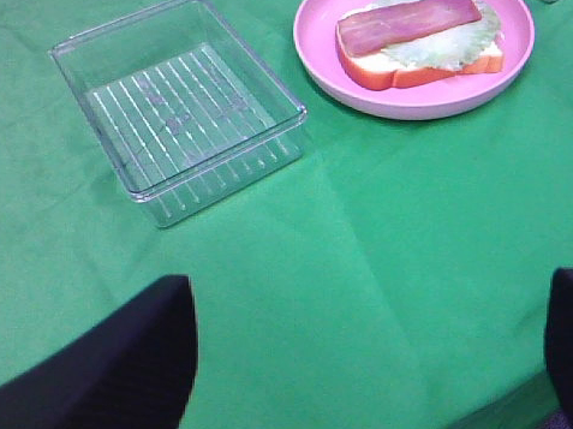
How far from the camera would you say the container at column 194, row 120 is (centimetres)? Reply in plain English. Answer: The container at column 194, row 120 appears at a camera distance of 49.3 centimetres.
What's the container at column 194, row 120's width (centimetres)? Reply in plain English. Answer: From the image, the width of the container at column 194, row 120 is estimated at 13.4 centimetres.
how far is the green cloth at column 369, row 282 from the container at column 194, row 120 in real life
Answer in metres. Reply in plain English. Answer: A string stretched from the container at column 194, row 120 to the green cloth at column 369, row 282 would measure 0.209 metres.
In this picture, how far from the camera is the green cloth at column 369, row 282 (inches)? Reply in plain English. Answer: The green cloth at column 369, row 282 has a depth from the camera of 15.6 inches.
